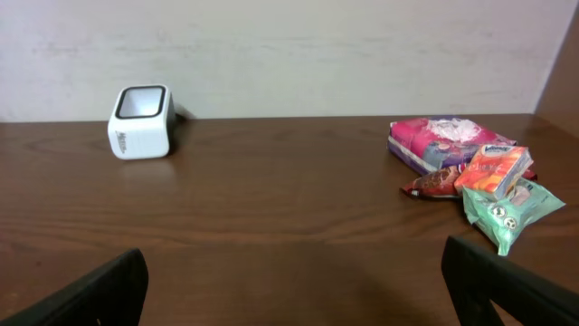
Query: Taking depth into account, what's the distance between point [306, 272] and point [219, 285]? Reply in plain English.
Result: Going straight from point [306, 272] to point [219, 285] covers 8.5 cm.
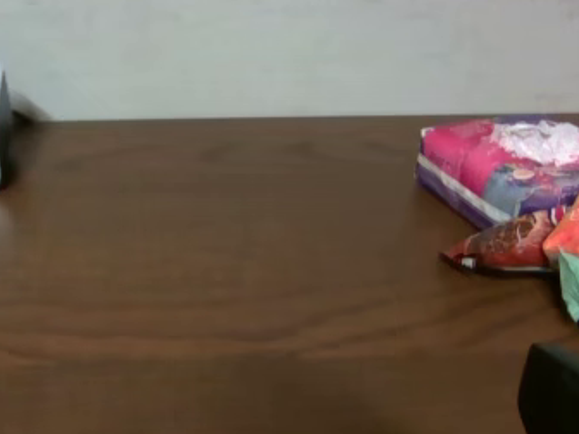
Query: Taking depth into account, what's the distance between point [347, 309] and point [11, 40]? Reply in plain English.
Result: Going straight from point [347, 309] to point [11, 40] covers 43.2 cm.
